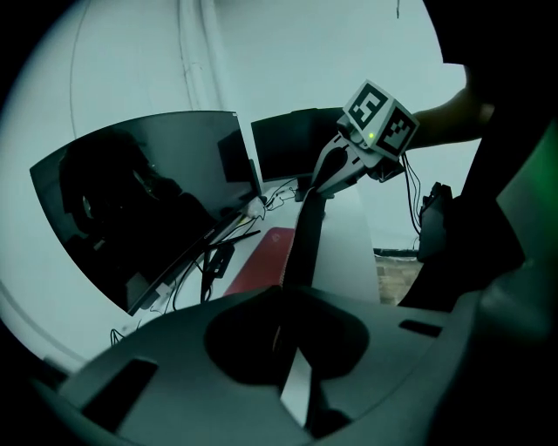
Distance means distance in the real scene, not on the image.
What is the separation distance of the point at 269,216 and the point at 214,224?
0.27 meters

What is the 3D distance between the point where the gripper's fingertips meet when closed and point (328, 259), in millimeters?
277

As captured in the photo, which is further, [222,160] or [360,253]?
[222,160]

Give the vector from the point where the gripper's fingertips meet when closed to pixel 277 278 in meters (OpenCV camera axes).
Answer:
(-0.015, 0.094, 0.223)

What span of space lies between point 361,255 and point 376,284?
0.10m

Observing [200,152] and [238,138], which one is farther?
[238,138]

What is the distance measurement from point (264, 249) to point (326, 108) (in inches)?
26.55

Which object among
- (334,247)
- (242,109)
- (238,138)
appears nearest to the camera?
(334,247)

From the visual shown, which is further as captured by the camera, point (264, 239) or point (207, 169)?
point (264, 239)

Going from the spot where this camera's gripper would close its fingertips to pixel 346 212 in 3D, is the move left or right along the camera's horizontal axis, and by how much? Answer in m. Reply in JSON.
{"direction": "right", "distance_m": 0.272}

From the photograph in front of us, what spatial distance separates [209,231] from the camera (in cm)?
37.9

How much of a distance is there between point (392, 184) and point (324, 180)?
0.87 m

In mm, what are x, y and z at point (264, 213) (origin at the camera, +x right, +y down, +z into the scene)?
(-78, -46, 642)

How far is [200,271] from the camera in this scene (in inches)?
14.15

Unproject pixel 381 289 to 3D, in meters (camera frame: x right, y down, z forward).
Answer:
(0.808, 0.535, 0.831)

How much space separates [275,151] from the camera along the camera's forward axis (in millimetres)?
614

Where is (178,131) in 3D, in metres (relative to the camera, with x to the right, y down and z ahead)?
(-0.262, -0.234, 0.245)

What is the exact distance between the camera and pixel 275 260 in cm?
38.8

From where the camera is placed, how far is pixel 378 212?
2.864ft

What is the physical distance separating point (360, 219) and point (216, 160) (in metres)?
0.56

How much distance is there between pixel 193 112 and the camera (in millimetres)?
265

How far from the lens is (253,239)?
497 mm

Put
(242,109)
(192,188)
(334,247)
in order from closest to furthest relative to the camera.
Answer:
(192,188) < (334,247) < (242,109)

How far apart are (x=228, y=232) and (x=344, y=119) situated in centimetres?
55.8

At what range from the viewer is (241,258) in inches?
16.66

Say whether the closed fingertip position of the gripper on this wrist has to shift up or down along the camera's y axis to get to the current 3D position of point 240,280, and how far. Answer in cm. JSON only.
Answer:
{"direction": "down", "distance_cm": 11.1}

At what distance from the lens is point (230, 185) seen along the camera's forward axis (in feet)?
1.45
